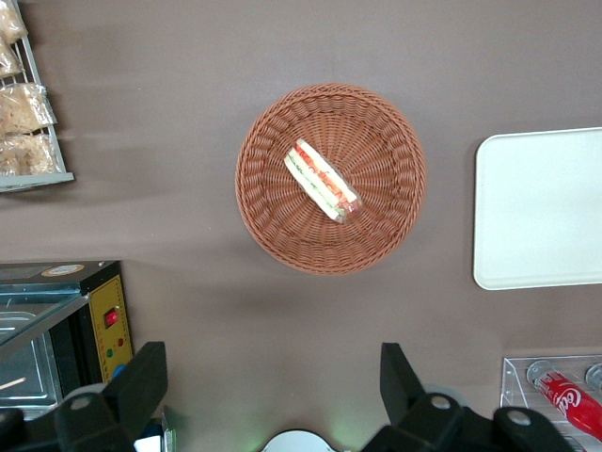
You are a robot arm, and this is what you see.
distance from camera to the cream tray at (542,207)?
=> 0.613 metres
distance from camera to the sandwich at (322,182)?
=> 0.514 metres
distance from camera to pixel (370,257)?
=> 0.593 metres
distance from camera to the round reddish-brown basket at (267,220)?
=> 0.608 metres
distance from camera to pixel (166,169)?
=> 0.621 metres
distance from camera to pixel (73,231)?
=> 0.650 metres
